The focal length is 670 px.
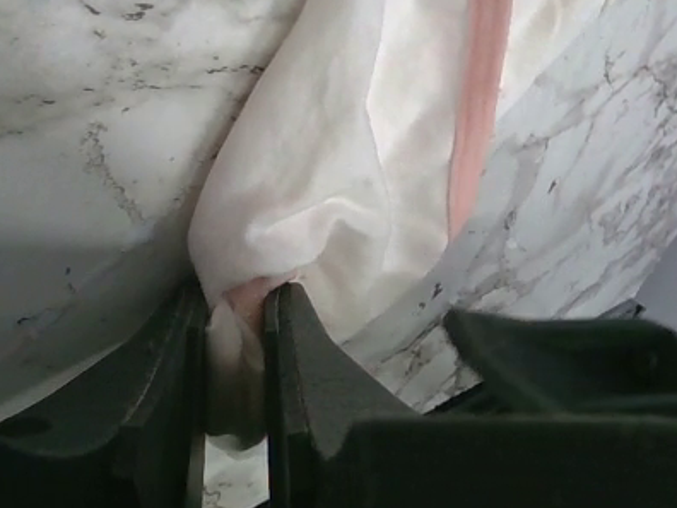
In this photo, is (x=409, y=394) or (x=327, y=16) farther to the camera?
(x=409, y=394)

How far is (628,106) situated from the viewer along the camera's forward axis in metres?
0.325

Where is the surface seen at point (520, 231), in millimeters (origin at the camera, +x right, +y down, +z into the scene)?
(81, -10, 309)

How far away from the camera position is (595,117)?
29.6cm

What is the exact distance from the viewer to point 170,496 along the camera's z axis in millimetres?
82

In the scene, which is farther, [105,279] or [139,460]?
[105,279]

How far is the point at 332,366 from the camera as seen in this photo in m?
0.095

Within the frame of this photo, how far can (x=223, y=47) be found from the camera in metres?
0.116

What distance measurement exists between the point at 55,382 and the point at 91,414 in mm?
67

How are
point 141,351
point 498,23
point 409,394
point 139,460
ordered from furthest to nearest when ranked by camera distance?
point 409,394 > point 498,23 > point 141,351 > point 139,460

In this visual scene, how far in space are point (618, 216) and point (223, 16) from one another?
1.271ft

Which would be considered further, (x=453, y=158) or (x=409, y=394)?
(x=409, y=394)

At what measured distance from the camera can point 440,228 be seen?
18.1cm

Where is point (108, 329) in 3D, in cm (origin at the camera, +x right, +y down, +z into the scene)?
(-4.8, 1.6, 13.6)

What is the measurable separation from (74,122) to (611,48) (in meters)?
0.224

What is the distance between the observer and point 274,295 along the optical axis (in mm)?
131

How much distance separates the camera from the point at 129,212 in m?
0.122

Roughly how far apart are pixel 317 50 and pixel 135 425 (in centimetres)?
8.1

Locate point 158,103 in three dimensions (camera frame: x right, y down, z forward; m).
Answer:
(-0.031, -0.026, 0.112)

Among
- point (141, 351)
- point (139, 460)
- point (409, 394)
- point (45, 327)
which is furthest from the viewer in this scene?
point (409, 394)

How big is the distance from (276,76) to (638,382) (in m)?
0.127

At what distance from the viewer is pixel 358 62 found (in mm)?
132
